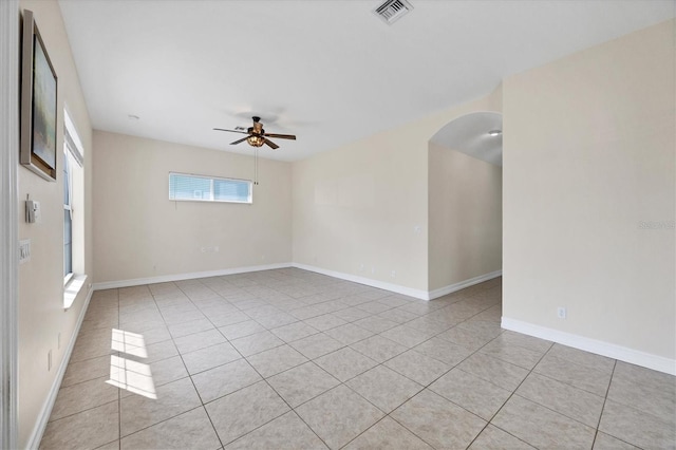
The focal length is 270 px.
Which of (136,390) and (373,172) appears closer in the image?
(136,390)

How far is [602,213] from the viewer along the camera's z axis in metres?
2.56

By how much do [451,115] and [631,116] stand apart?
1932mm

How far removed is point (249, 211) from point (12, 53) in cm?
566

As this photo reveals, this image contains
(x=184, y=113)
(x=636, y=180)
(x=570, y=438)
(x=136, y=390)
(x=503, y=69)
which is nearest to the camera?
(x=570, y=438)

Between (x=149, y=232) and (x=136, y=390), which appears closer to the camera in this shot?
(x=136, y=390)

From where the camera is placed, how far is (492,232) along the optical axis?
5844 millimetres

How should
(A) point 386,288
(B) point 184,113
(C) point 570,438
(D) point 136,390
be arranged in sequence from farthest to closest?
(A) point 386,288 → (B) point 184,113 → (D) point 136,390 → (C) point 570,438

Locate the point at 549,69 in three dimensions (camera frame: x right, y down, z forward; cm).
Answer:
(227, -167, 285)

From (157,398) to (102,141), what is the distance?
5.09 metres

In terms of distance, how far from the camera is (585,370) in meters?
2.30

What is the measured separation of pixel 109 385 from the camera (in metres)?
2.09

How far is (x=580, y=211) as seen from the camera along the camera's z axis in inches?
106

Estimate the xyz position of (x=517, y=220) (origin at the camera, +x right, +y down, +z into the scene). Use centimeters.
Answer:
(209, -6, 311)

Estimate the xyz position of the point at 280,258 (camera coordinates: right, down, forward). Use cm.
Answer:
(-158, 91, 730)

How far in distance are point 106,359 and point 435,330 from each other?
133 inches

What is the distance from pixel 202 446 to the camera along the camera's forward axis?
1.51m

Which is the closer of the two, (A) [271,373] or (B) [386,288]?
(A) [271,373]

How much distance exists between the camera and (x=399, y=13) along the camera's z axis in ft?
7.08

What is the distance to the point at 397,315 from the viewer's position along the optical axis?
11.9 ft

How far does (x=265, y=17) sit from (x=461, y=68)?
6.83 ft

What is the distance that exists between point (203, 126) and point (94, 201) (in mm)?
2422

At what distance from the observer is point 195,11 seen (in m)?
2.14
